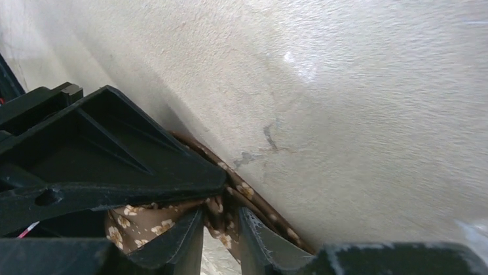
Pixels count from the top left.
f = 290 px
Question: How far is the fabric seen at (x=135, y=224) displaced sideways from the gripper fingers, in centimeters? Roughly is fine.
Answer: 4 left

